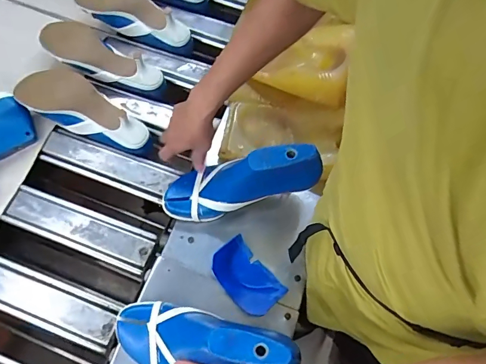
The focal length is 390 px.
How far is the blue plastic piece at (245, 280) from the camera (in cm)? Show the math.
Edges: (219, 248), (271, 307)
Actual size ≈ 12.7 cm
Size in pixels = √((271 − 219)² + (307 − 248)²) = 79 px
Depth = focal length × actual size ÷ size in pixels = 390 × 12.7 ÷ 79 = 62.7 cm
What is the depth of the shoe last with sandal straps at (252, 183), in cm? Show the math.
Edges: (162, 208), (321, 157)
Actual size ≈ 26.9 cm
Size in pixels = √((321 − 162)² + (208 − 157)²) = 167 px
Depth = focal length × actual size ÷ size in pixels = 390 × 26.9 ÷ 167 = 62.8 cm
